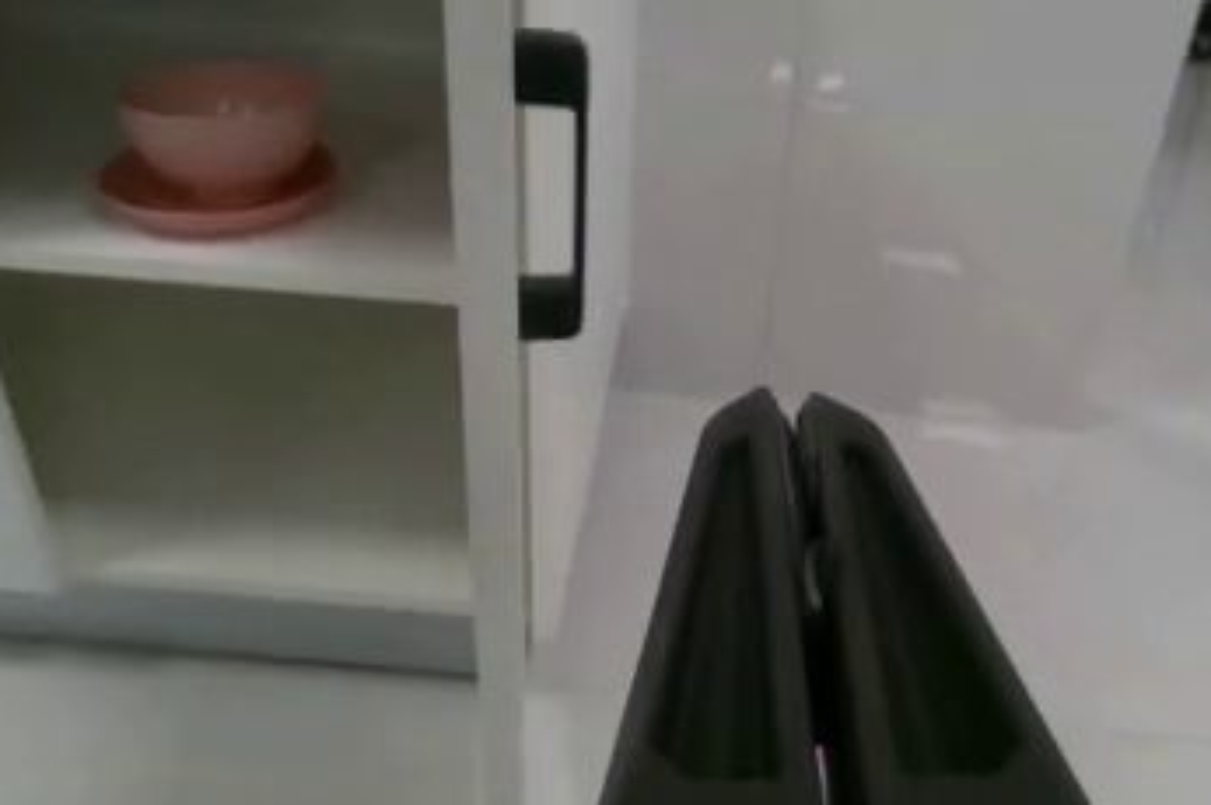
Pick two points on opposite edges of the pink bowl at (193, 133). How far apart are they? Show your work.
Real span ≈ 12.4 cm
Endpoints: (127, 133), (313, 133)
Span in the image = 313 − 127 = 186 px
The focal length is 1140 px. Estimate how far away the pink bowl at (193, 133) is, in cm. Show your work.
Depth = focal length × real span ÷ span in the image = 1140 × 12.4 ÷ 186 = 76.0 cm
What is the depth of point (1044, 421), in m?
1.482
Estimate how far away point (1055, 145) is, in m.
1.285
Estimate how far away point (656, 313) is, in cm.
143.2
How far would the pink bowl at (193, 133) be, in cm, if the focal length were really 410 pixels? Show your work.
Depth = focal length × real span ÷ span in the image = 410 × 12.4 ÷ 186 = 27.3 cm
